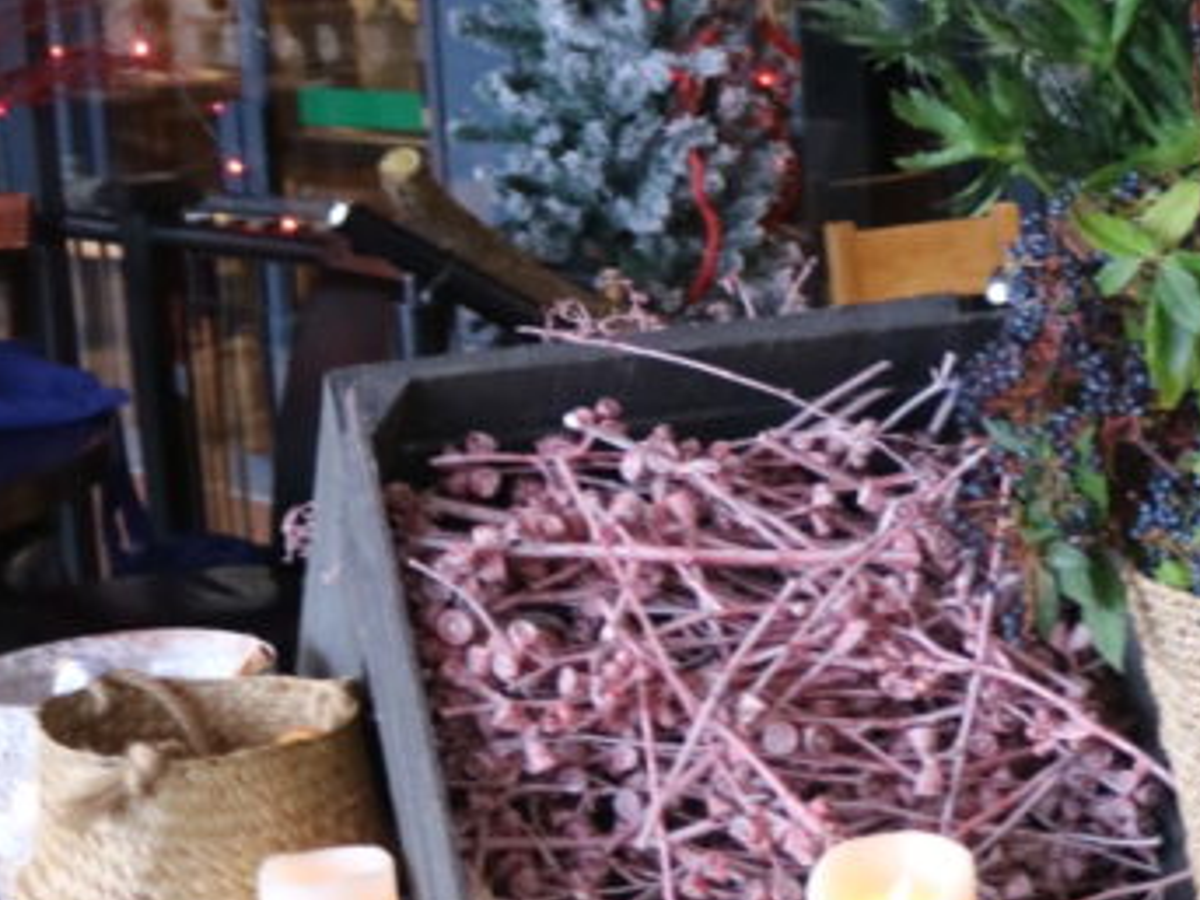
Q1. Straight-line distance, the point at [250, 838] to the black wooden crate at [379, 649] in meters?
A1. Approximately 0.12m

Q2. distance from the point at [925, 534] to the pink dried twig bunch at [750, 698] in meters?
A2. Approximately 0.15m

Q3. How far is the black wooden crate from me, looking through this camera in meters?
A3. Approximately 2.79m

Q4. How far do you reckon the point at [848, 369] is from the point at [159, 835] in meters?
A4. Approximately 0.49m

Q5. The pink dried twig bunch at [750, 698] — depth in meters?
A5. Approximately 2.76m

